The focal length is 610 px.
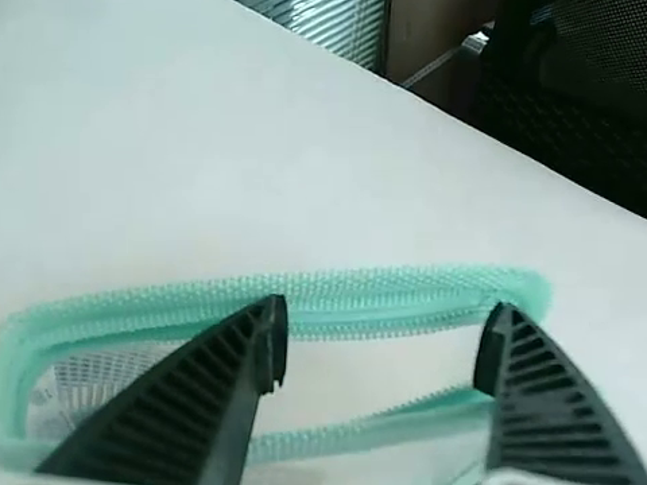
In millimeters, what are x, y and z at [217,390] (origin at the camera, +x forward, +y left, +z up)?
(104, 18, -25)

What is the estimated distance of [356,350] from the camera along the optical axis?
1.147 feet

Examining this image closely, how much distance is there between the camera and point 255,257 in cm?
37.8

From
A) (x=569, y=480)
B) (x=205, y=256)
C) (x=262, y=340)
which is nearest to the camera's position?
(x=569, y=480)

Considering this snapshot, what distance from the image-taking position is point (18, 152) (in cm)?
40.3

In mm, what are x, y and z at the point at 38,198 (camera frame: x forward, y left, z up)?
(383, 180, 28)

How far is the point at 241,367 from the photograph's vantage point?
0.112 metres

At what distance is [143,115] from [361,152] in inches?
6.39

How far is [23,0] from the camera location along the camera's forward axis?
1.654ft

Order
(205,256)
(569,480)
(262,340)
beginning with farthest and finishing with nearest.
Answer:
(205,256) → (262,340) → (569,480)

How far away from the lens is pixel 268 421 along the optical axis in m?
0.319

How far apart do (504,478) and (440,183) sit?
0.369m

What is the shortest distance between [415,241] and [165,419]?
31.9cm

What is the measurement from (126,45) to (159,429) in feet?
1.492

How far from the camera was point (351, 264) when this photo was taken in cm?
38.3

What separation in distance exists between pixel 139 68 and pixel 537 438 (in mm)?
451

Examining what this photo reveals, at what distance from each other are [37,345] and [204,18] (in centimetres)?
41.7

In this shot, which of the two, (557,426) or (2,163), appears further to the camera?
(2,163)

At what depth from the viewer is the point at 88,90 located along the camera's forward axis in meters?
0.448

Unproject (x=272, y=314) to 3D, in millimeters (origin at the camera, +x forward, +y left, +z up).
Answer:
(127, 11, -15)

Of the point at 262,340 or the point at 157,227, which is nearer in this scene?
the point at 262,340

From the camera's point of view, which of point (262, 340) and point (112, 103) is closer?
point (262, 340)

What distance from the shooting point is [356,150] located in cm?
44.7
